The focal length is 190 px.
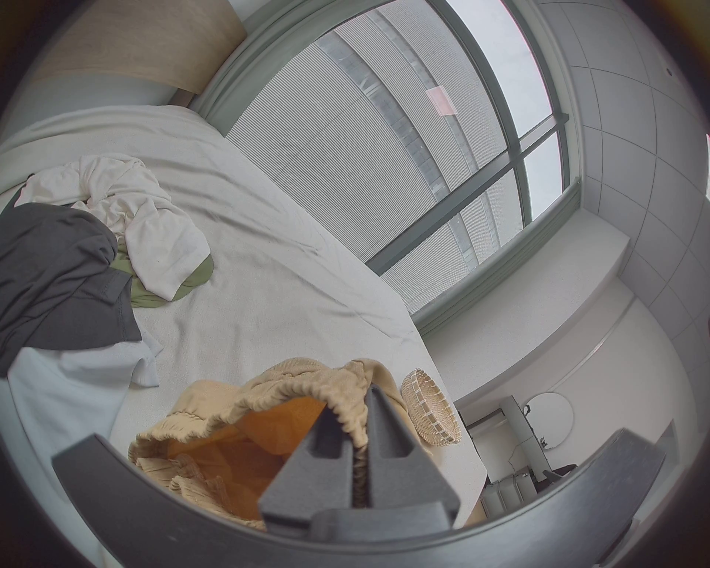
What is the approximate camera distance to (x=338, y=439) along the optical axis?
0.052 meters

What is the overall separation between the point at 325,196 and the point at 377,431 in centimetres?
125.3

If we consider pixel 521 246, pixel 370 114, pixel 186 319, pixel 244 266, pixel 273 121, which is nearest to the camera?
pixel 186 319

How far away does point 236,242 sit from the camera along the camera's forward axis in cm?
38.5

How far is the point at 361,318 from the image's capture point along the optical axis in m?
0.672

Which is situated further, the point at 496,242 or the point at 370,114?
the point at 496,242

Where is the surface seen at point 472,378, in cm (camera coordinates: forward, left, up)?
(153.8, -111.7, -89.2)

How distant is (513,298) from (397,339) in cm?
160.9

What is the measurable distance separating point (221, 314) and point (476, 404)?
2.611 metres

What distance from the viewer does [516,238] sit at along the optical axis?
1.490 metres

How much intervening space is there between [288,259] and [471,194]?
54.84 inches

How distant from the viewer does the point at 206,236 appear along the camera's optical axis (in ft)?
1.036

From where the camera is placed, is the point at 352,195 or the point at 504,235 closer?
the point at 352,195

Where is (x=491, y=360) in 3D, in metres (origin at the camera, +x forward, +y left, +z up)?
(1.499, -1.293, -0.717)

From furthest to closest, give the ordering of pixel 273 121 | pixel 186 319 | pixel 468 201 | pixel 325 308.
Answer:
1. pixel 468 201
2. pixel 273 121
3. pixel 325 308
4. pixel 186 319

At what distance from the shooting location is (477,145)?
1.099 m

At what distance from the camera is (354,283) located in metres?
0.865

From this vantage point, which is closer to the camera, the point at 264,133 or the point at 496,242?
the point at 264,133

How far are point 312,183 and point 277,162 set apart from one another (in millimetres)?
245

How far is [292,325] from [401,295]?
1425mm

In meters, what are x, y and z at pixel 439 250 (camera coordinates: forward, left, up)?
(1.490, -0.699, 0.286)

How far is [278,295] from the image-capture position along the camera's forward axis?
0.402 m

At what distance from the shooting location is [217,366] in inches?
8.16
